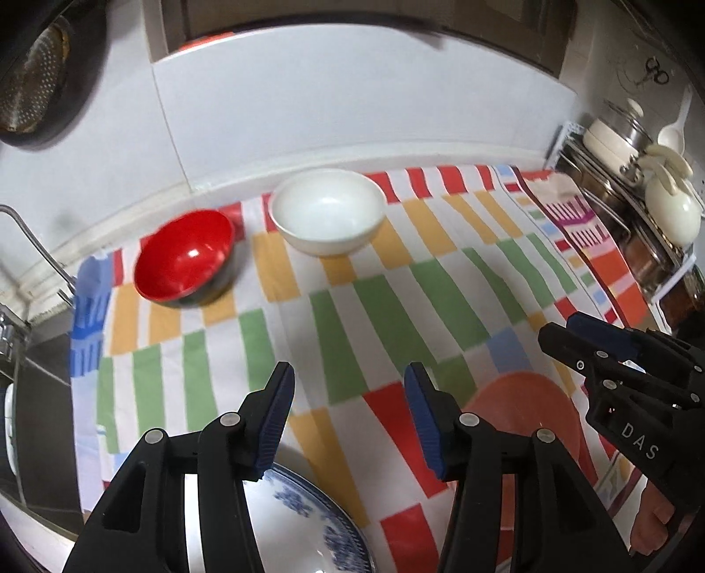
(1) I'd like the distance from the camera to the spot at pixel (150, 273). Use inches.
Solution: Somewhere near 9.2 in.
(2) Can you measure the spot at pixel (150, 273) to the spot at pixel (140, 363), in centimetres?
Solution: Roughly 9.9 cm in a straight line.
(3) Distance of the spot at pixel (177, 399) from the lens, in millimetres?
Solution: It's about 210 mm away.
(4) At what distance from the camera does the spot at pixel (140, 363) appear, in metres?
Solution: Its depth is about 0.225 m.
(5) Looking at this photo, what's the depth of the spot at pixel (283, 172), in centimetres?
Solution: Somewhere near 34.0 cm.
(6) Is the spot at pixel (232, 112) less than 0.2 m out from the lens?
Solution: Nope.
